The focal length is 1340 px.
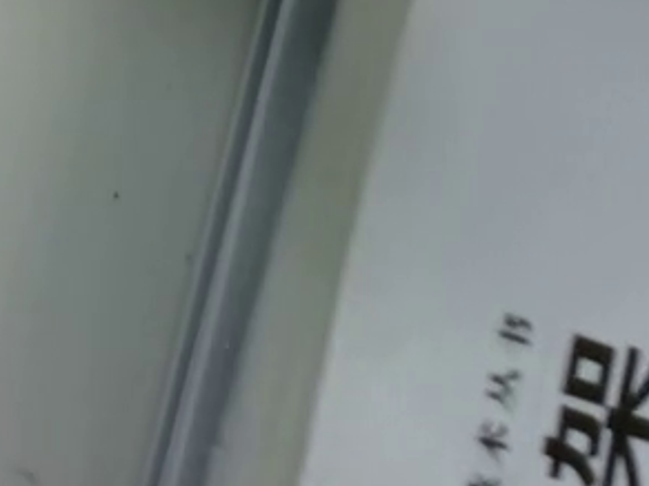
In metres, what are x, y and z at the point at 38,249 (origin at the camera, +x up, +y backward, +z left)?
(-0.001, -0.257, 0.055)

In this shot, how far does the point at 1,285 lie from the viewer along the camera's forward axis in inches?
9.92

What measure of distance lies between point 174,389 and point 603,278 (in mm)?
83

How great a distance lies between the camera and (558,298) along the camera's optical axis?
24.1 cm

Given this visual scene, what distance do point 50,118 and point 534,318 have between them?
0.101 m

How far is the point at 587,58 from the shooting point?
0.806 feet

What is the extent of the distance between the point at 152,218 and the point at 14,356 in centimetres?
4.1

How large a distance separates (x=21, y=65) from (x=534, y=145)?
0.099 meters

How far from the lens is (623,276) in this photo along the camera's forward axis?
251mm

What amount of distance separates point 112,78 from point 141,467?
0.079 metres

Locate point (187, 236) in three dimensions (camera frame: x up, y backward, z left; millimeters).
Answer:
(1, -276, 28)

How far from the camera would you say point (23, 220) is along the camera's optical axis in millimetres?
256

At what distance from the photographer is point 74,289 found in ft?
0.856

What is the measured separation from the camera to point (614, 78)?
0.819 feet

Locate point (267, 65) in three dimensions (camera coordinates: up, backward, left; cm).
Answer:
(3.5, -26.5, 1.1)

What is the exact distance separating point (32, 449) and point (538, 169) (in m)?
0.108

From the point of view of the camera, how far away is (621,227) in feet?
0.822

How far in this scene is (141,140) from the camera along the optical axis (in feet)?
0.893
